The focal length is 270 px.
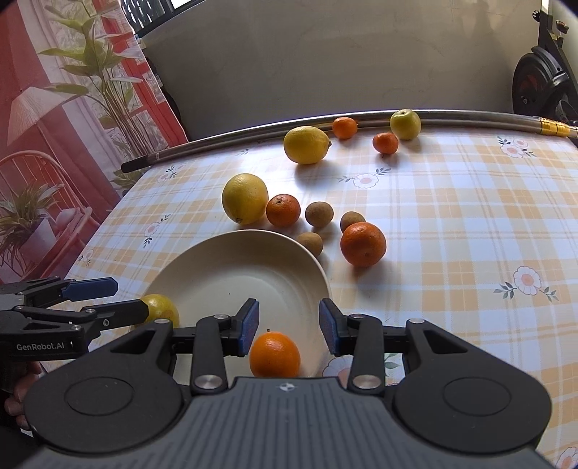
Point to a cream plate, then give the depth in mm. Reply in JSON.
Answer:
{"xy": [231, 260], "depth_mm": 275}

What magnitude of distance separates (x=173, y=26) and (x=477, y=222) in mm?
1717

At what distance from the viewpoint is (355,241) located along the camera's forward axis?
216mm

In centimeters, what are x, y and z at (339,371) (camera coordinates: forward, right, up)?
(17.6, 3.8, -9.6)

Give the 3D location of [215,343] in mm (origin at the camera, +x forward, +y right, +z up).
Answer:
(76, -22, -32)

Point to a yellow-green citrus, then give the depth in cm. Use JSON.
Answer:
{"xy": [162, 307], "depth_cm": 21.6}

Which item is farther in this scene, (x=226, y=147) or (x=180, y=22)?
(x=180, y=22)

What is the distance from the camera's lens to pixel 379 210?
27.4 cm

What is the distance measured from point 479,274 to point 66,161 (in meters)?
1.001

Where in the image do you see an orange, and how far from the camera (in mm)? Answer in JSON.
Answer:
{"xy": [274, 354], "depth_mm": 162}

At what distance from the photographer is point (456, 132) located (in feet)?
1.103

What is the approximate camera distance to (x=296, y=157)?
1.169ft

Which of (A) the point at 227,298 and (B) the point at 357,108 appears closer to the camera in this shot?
(A) the point at 227,298

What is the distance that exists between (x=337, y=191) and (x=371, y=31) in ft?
3.832

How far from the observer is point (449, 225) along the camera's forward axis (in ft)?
0.761

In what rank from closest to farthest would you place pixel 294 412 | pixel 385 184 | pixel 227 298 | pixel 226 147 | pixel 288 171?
pixel 294 412 → pixel 227 298 → pixel 385 184 → pixel 288 171 → pixel 226 147

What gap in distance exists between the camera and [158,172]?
54.5 centimetres

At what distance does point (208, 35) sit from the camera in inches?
44.57

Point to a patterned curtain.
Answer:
[54,126]

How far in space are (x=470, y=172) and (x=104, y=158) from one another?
38.92 inches

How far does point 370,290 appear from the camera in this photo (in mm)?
216
